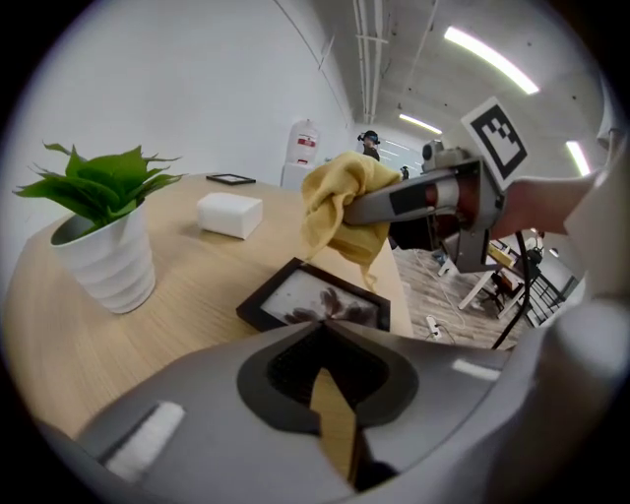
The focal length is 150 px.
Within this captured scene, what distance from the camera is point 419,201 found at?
103mm

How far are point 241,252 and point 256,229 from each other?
3.38 inches

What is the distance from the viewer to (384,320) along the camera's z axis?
0.539 ft

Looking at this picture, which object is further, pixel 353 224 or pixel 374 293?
pixel 374 293

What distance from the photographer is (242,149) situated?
3.007 ft

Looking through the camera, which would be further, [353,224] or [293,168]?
[293,168]

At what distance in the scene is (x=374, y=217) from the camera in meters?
0.125

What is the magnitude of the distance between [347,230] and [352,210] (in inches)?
0.82

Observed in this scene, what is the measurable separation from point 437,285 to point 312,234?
7.954 ft

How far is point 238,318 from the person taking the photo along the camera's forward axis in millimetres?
134

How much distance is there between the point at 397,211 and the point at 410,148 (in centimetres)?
593.3

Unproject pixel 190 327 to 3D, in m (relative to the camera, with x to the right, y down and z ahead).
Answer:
(-0.121, 0.073, 0.108)

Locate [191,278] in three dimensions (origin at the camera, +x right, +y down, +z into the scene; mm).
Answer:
(-158, 34, 154)

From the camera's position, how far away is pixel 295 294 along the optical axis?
169 mm

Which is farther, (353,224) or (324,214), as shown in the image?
(353,224)

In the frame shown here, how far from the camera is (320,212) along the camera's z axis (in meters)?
0.123

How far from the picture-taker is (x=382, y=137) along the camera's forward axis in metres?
4.005

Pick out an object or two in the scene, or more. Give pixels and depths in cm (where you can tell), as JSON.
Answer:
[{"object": "cloth", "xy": [338, 209], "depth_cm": 11.4}, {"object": "white pot", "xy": [105, 258]}]
